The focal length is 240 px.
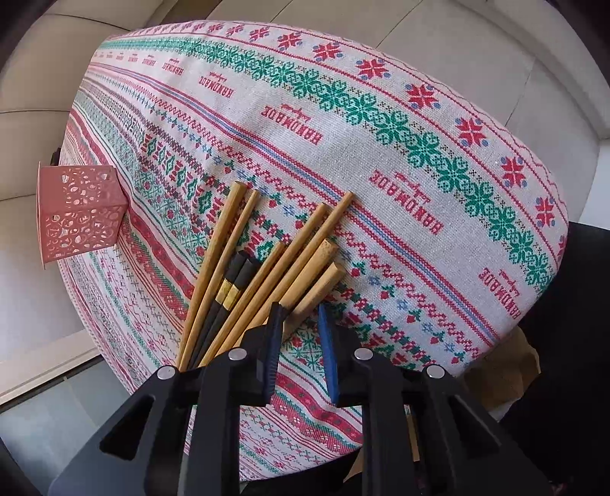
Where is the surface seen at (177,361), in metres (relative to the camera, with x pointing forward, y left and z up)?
(0.181, 0.115, -0.101)

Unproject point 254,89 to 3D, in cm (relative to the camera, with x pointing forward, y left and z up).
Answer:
(11.2, 2.7, 9.6)

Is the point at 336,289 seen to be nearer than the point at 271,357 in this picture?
No

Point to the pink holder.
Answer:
[78, 214]

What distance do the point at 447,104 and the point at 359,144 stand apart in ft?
0.166

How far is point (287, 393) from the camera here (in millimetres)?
146

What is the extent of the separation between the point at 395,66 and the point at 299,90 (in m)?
0.053

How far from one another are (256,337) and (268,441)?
0.551ft

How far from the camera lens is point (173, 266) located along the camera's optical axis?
0.550 ft

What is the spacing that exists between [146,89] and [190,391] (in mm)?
254

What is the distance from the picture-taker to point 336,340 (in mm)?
87

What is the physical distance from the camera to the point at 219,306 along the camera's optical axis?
0.147 m

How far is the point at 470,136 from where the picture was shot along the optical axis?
0.077 m

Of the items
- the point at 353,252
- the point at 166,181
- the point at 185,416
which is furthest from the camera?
the point at 166,181

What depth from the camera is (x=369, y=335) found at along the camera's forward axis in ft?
0.379

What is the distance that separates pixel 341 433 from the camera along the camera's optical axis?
13.7 centimetres

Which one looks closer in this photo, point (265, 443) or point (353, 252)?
point (353, 252)

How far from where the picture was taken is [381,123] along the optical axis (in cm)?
9.2
